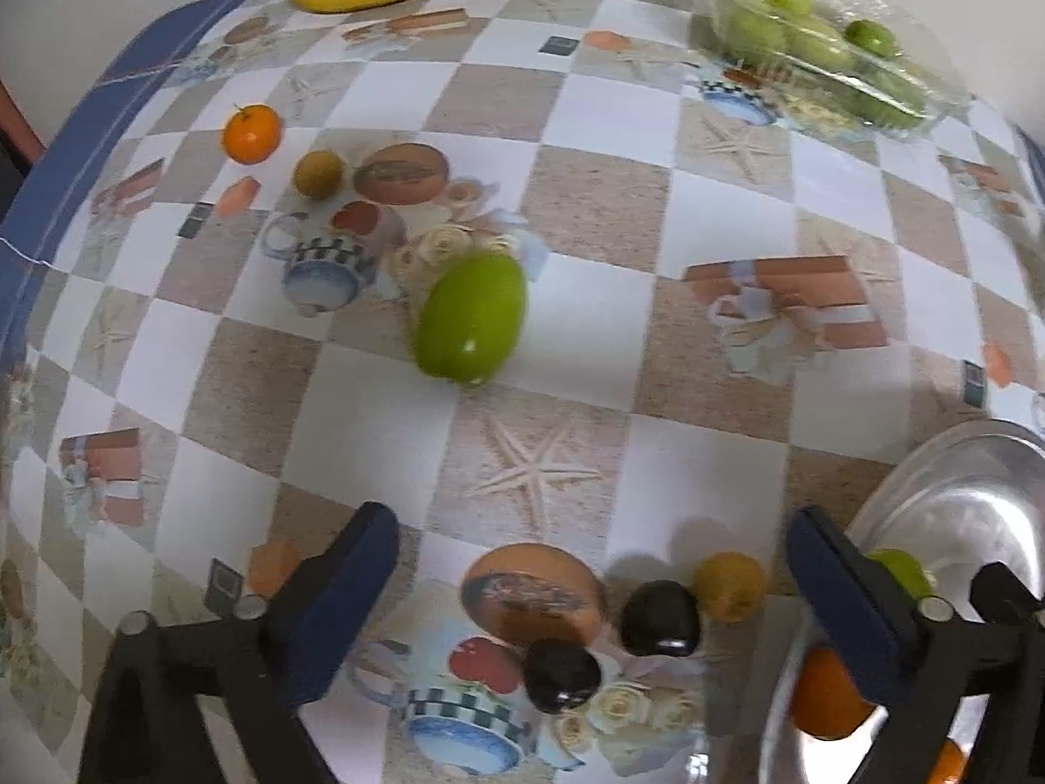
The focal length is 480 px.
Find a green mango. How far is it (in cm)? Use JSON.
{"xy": [469, 326], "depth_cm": 15.7}
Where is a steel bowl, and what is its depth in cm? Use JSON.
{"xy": [984, 492], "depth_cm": 17.4}
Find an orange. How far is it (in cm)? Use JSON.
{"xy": [252, 132], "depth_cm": 19.3}
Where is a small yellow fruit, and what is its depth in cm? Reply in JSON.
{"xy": [317, 175], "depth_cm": 19.2}
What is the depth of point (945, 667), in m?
0.05
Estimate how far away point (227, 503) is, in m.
0.16
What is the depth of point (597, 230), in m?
0.21
